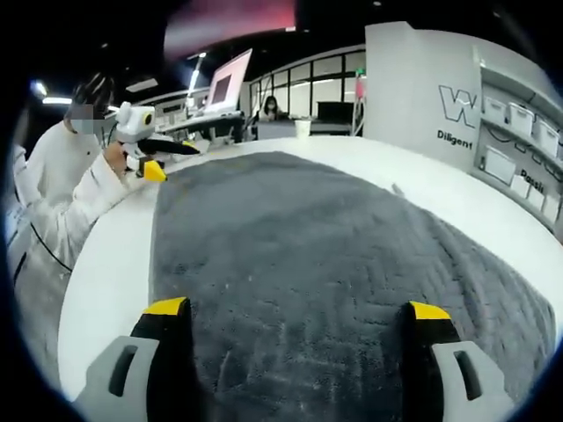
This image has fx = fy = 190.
[request] Work out how far the spot at [388, 120] is from the camera's viewpoint. Use cm. Leave out the unit.
[reply] 211.8
[request] At what distance from the camera does the spot at [376, 196] appear, in cm? Leave out the unit.
[reply] 25.9
[request] Is the spot at [329, 245] at less than 40 cm from the camera?
[reply] yes
[request] Is the spot at [397, 116] or the spot at [203, 290] the nearer one?
[reply] spot at [203, 290]
[request] Pick the nearer of the spot at [290, 90] and the spot at [367, 361].
[reply] spot at [367, 361]
[request] Report the point-to-point distance between the spot at [290, 90] and the spot at [376, 196]. Use cm. Leave out the unit.
[reply] 557.5
